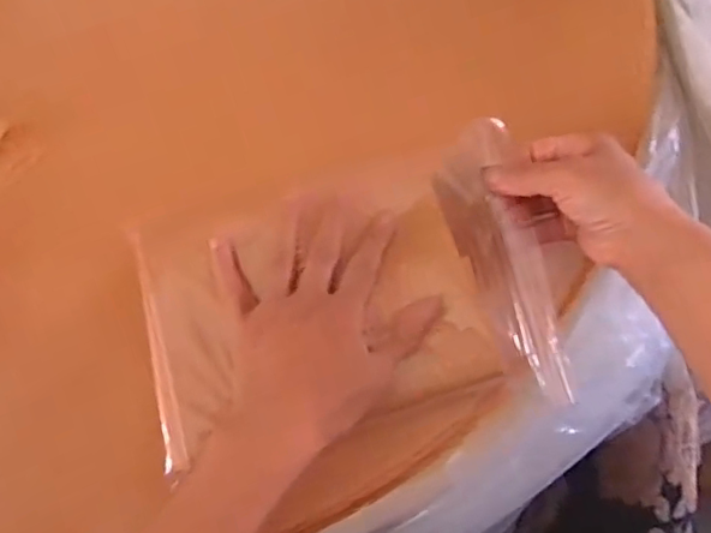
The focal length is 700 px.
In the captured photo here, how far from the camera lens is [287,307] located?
409mm

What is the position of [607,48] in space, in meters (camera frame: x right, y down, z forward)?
(0.201, -0.174, 0.562)

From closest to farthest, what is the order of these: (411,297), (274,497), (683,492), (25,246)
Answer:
(274,497)
(411,297)
(25,246)
(683,492)

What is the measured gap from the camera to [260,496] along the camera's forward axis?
372 mm

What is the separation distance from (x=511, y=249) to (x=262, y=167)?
0.794 feet

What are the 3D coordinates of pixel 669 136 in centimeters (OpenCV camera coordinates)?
(22.5, -9.4, 50.6)

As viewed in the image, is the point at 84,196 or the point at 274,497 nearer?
the point at 274,497

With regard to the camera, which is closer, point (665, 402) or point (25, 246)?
point (25, 246)

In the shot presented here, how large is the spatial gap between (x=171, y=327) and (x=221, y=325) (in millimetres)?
30

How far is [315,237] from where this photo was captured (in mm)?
433

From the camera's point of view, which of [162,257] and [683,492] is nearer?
[162,257]

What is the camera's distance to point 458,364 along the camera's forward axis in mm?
423

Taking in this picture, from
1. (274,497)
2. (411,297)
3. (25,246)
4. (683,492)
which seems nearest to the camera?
(274,497)

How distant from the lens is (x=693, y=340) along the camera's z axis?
1.297 feet

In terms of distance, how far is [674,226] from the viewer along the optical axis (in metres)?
0.388

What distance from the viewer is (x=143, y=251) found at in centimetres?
43.7

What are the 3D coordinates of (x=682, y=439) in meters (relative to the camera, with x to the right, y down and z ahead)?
(0.261, 0.138, 0.562)

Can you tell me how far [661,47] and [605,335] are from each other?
22.6cm

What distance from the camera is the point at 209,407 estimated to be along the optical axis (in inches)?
16.34

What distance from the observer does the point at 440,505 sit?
0.488 metres

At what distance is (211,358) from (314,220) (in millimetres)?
105

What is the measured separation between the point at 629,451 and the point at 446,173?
0.926ft

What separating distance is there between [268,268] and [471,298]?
0.406 ft
